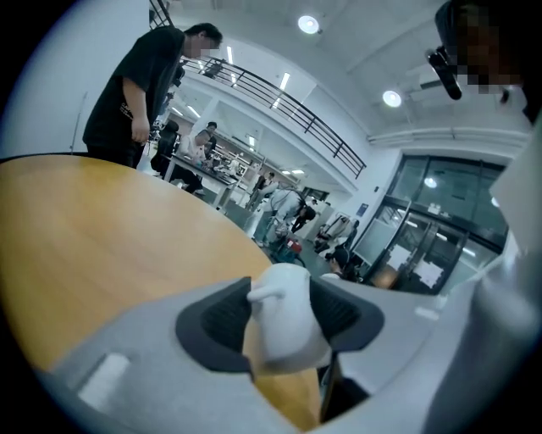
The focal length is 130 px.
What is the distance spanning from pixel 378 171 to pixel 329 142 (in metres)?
1.813

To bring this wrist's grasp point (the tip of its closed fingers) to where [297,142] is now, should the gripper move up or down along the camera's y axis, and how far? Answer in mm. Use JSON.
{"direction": "up", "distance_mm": 1967}

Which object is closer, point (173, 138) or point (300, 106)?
point (173, 138)

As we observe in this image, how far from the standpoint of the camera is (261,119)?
2.706 m

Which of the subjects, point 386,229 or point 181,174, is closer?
point 181,174

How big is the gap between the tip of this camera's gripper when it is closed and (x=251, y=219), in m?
2.843

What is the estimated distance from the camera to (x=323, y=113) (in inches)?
121.15

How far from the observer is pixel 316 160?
3.318 metres

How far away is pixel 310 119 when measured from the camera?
9.984ft

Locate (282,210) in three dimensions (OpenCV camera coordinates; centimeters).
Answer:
(12.1, -6.8, 188.4)

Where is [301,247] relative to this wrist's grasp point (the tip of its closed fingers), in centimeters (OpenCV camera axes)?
(38.2, 41.2, 169.2)

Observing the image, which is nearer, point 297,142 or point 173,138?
point 173,138

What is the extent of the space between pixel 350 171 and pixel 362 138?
1.348 meters

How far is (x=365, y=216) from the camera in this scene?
3.201m

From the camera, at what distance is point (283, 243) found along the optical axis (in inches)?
74.80

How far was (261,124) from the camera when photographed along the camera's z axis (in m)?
2.813

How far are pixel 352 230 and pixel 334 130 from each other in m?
3.023

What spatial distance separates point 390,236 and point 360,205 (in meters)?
1.266

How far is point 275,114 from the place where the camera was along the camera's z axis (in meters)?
2.661

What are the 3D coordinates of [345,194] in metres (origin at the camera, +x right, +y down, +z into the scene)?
(2.495, -0.731, 4.126)

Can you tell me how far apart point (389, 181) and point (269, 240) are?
153.16 inches

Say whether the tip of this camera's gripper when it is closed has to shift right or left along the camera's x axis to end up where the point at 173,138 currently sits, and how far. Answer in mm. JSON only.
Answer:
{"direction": "left", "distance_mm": 1650}

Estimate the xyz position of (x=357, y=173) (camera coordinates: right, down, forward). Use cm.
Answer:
(286.3, -144.0, 379.9)

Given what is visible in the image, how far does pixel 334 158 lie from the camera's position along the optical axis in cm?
332.7

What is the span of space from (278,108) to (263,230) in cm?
323.1
